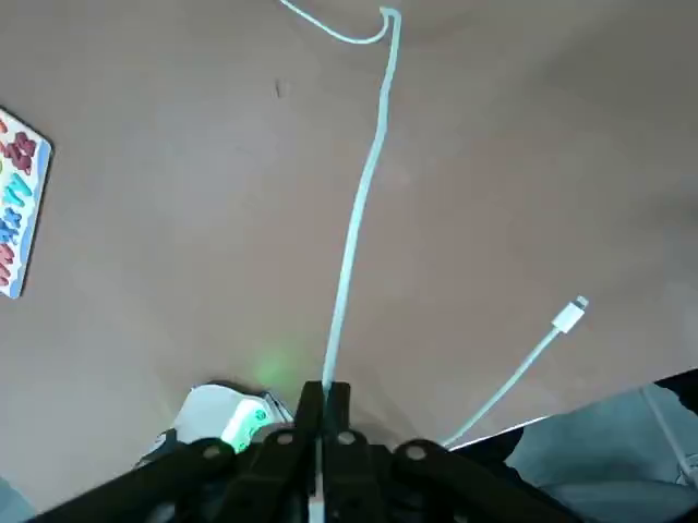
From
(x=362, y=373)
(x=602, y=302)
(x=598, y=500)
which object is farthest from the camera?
(x=598, y=500)

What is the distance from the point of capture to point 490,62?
405 mm

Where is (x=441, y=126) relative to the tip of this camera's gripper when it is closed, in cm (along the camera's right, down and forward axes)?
(10.2, -19.7, 28.2)

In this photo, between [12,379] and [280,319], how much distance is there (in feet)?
1.935

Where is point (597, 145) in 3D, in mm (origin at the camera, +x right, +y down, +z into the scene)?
(240, -119, 408)

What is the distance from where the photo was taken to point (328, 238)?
517 millimetres

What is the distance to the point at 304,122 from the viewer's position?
0.472 metres

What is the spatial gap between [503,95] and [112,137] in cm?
47.4

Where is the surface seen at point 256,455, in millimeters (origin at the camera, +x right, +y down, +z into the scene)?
(-23, 45, 101)

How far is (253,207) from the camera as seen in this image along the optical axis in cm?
52.7

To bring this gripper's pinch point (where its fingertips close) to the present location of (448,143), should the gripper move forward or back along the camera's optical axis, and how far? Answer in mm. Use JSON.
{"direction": "forward", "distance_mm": 286}

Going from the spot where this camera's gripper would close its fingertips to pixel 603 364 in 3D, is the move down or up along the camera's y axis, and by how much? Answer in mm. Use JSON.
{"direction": "down", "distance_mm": 62}

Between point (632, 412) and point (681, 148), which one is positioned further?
point (632, 412)

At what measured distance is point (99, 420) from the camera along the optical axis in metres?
0.764

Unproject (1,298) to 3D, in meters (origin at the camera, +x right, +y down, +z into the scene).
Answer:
(-0.589, 0.052, 0.708)

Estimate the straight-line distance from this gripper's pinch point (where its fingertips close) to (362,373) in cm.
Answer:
43.3

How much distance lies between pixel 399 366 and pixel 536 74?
37.1cm

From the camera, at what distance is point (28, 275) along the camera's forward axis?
67.1cm

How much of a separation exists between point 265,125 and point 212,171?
0.309 ft

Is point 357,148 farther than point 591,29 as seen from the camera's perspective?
Yes

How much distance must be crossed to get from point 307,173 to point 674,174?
0.373 metres

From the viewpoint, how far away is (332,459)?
100mm

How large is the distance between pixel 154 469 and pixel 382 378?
49.7cm

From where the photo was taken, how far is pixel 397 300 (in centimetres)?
52.4

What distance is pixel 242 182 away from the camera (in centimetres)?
51.8

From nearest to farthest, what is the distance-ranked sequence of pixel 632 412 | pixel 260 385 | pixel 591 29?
pixel 591 29
pixel 260 385
pixel 632 412

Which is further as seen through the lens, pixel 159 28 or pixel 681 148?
pixel 159 28
